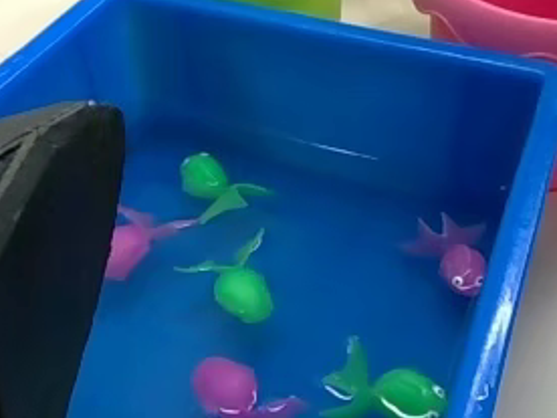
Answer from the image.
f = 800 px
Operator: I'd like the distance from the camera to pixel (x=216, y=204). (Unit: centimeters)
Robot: about 32.7 cm
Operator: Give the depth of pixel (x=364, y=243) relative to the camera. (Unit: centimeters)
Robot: about 30.6 cm
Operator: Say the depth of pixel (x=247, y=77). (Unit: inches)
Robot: about 12.6 in
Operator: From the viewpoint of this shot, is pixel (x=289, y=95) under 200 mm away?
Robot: no
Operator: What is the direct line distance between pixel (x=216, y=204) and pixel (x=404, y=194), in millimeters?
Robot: about 76 mm
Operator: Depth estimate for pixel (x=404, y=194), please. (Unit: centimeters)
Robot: about 31.8 cm
